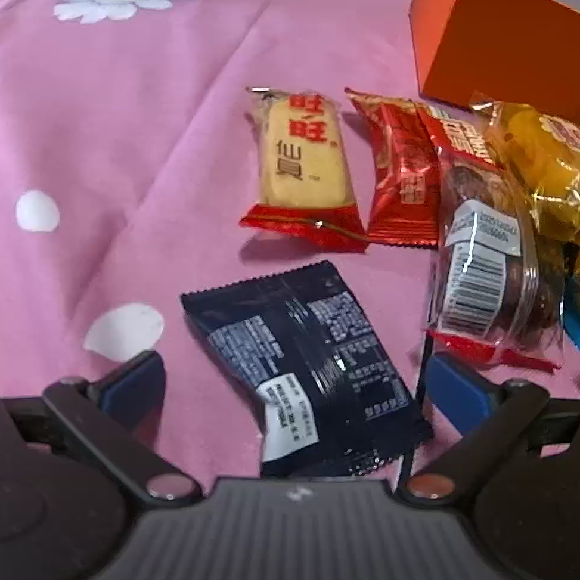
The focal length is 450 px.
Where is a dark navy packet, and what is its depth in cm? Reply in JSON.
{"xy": [307, 360], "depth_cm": 15.5}
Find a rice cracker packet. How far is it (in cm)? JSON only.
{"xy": [301, 156], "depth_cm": 20.5}
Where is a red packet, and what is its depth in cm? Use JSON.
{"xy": [399, 174], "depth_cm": 20.8}
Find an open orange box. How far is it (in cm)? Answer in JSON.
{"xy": [527, 31], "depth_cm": 23.4}
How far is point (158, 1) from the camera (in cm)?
34.1
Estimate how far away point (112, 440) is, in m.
0.071
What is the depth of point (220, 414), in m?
0.151
